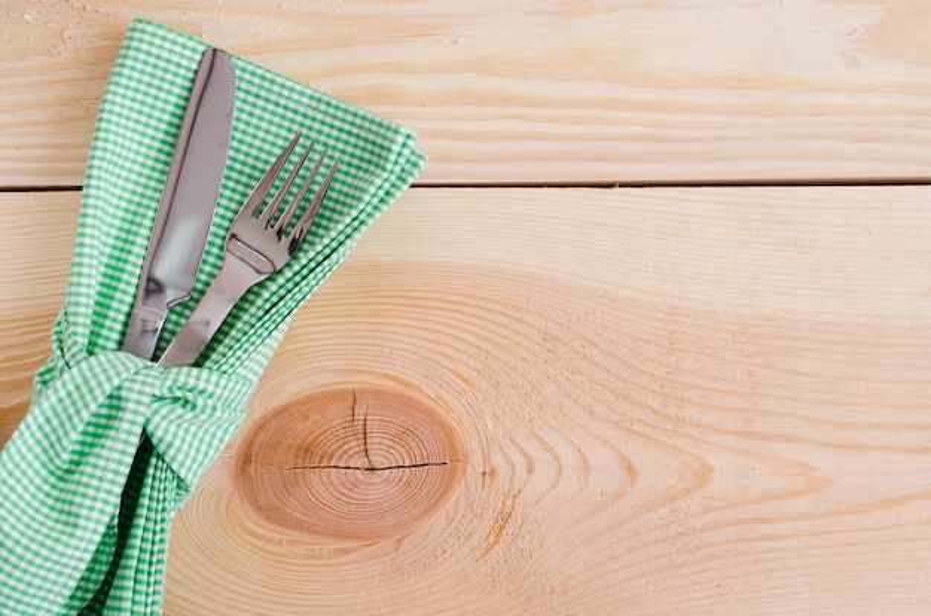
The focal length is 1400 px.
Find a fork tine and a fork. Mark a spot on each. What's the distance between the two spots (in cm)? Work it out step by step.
Fork tine: at (313, 209), depth ≈ 64.5 cm
Fork: at (252, 252), depth ≈ 64.3 cm
Offset in the image plane ≈ 3.4 cm
Depth offset = 64.5 - 64.3 = 0.2 cm
Total distance = √(offset in the image plane² + depth offset²) = √(3.4² + 0.2²) = 3.4 cm
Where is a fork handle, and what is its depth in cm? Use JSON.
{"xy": [211, 311], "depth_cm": 63.3}
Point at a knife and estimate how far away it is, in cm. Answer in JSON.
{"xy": [185, 203], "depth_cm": 64.4}
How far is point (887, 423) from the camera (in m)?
0.681
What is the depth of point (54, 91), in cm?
68.1
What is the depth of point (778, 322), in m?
0.686
